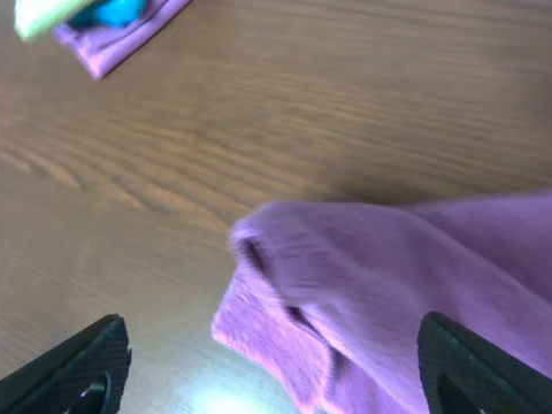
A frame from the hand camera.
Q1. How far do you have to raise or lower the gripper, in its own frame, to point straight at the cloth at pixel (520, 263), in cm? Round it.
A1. down 4

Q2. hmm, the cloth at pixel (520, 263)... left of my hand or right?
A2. right

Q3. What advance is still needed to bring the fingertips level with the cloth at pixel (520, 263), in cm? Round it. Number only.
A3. 10

